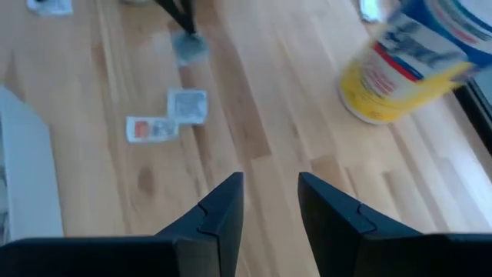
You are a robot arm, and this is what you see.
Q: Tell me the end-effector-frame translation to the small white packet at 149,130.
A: 13.5 cm left; 4.2 cm down; 19.1 cm forward
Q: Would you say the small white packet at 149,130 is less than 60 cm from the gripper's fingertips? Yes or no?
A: yes
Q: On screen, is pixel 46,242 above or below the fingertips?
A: below
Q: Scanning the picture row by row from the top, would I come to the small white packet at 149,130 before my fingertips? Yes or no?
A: yes
